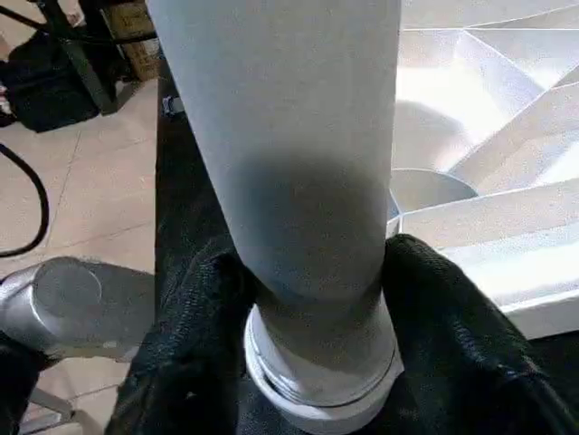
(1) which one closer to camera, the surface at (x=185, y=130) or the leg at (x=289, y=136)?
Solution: Looks like the leg at (x=289, y=136).
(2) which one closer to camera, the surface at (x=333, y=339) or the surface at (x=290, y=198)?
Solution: Looks like the surface at (x=290, y=198).
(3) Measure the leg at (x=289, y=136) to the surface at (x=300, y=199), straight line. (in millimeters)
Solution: Straight line: 13 mm.
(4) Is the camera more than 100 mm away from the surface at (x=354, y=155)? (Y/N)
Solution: N
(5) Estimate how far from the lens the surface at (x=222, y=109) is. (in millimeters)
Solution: The camera is 61 mm from the surface at (x=222, y=109).
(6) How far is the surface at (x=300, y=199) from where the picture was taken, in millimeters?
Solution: Maybe 70 mm.
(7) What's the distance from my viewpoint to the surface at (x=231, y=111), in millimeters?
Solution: Its depth is about 61 mm.
